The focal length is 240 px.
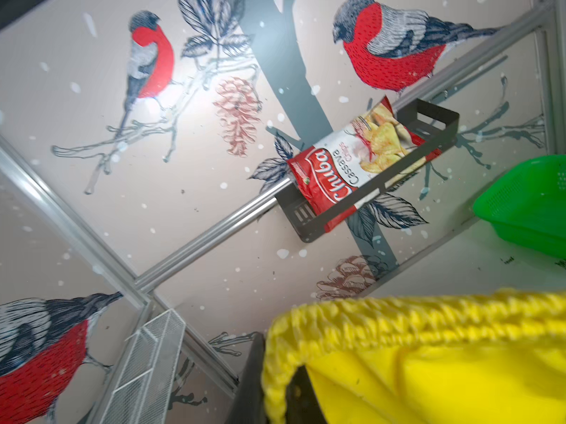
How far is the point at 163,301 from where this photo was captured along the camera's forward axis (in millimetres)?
647

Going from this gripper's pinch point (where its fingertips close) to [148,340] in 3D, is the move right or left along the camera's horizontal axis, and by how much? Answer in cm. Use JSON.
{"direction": "left", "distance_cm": 27.8}

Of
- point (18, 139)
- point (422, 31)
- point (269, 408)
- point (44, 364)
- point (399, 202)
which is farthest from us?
point (399, 202)

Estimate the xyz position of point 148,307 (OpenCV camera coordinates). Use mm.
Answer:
(-337, 224, 585)

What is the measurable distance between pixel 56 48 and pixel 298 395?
680 millimetres

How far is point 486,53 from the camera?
62.1cm

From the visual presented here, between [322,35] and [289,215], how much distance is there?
1.310 feet

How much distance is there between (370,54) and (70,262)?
0.815 metres

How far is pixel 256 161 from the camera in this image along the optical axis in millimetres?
601

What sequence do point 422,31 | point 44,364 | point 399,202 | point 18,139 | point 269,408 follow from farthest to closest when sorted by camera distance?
point 399,202, point 422,31, point 18,139, point 44,364, point 269,408

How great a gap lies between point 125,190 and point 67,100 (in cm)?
20.1

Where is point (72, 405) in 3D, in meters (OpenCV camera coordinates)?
(-0.336, 0.289, 0.370)

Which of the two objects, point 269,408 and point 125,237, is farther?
point 125,237

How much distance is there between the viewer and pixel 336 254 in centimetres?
73.7

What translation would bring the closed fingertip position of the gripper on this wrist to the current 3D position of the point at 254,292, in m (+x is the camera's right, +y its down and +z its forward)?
(-0.082, 0.172, 0.614)

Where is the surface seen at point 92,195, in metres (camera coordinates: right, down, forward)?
(-0.438, -0.035, 0.525)

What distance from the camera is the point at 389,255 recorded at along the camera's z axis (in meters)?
0.778

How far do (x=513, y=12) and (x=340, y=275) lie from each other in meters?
0.782

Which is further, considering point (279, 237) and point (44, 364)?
point (279, 237)

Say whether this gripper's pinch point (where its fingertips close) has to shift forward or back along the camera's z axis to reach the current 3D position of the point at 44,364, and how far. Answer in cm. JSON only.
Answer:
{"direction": "forward", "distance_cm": 26.8}

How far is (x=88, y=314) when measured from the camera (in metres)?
0.465

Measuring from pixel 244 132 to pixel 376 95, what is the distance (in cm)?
35.1

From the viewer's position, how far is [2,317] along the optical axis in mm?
344

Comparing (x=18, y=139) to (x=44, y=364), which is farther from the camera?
(x=18, y=139)

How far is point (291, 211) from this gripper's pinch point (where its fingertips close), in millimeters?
491

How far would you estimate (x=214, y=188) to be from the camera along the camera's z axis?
59.4 centimetres

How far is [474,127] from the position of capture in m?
0.703
